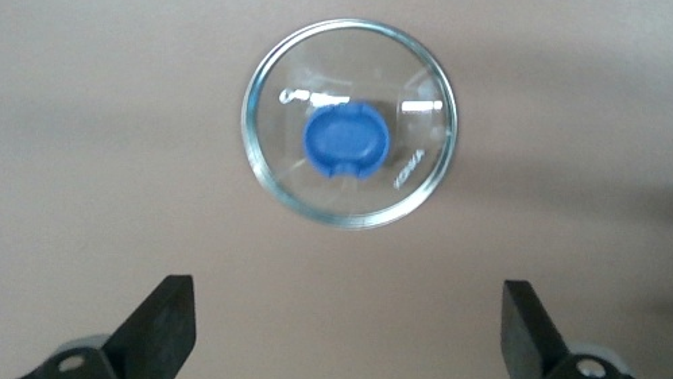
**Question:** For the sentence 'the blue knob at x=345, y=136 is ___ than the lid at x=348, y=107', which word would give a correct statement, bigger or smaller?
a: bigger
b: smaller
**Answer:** b

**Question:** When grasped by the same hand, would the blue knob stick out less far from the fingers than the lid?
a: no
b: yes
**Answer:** b

